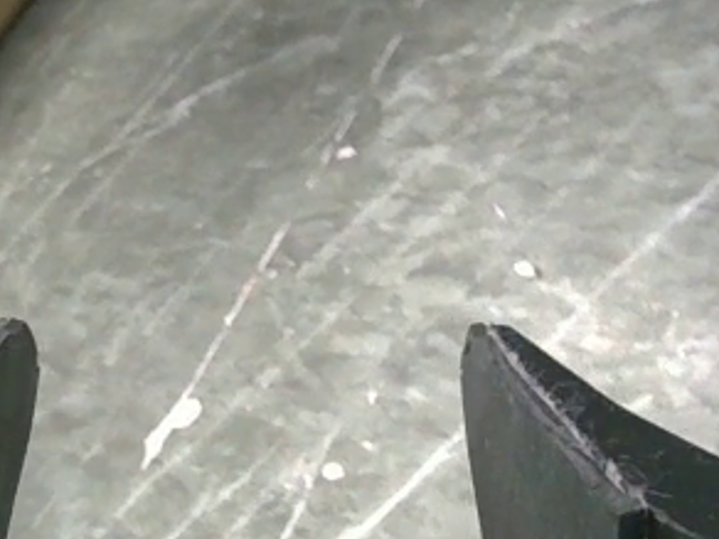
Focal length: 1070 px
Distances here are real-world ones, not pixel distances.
Q1. Distance between the point at (x=409, y=417) and the point at (x=574, y=15) please
Roughly is fine. Say it as you would aloud.
A1. seventeen centimetres

Q2. Using depth, how far is the point at (x=572, y=385) from the point at (x=279, y=18)? Roughly is fine. Say it as you would aloud.
A2. forty-three centimetres

Q3. does the camera sit more than 20 centimetres from the point at (x=370, y=188)
Write 1 for yes and 0 for no.
A3. 1

Q4. Let me know the depth of the point at (x=574, y=15). Roughly is fine. Say it as you would aloud.
A4. forty-two centimetres

Q5. How far away does the point at (x=572, y=385) sit from the point where this was shot? Roughly is fine. Say it as you would aloud.
A5. twelve centimetres

Q6. When you look at this picture and think about how far things are from the camera, which would you say is nearer, the point at (x=48, y=291) or the point at (x=542, y=134)?
A6. the point at (x=542, y=134)

Q7. Would you say the point at (x=279, y=18) is behind the point at (x=409, y=417), depth-wise, from the camera's view? Write 1 for yes and 0 for no.
A7. 1

